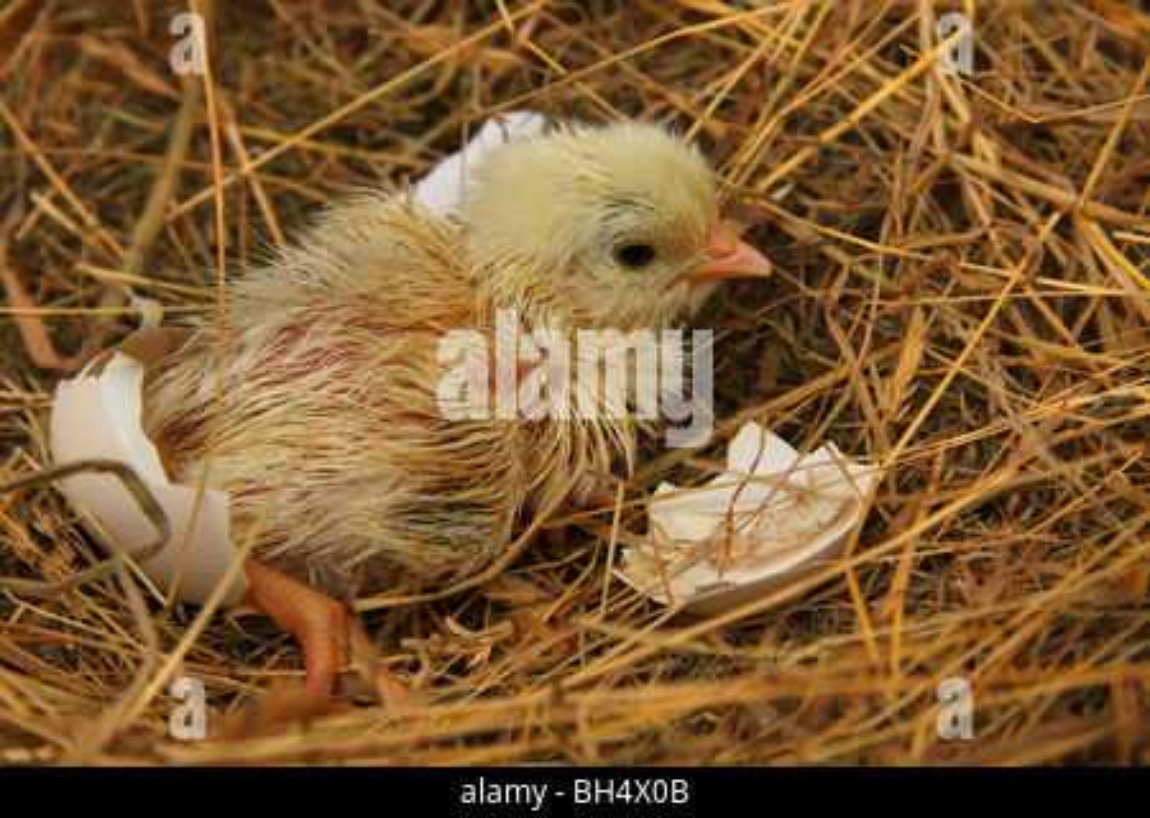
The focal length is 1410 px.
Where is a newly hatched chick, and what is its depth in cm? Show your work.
Position in the image: (379, 364)
Opposite edges: (236, 517), (696, 154)
Size in the image = √((696 - 236)² + (517 - 154)²) = 586 px
Real size ≈ 7.2 cm
Depth = focal length × real size / size in the image = 1410 × 7.2 / 586 = 17.3 cm
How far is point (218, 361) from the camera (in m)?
0.173
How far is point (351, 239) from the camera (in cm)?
18.2
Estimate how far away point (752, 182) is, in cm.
20.5
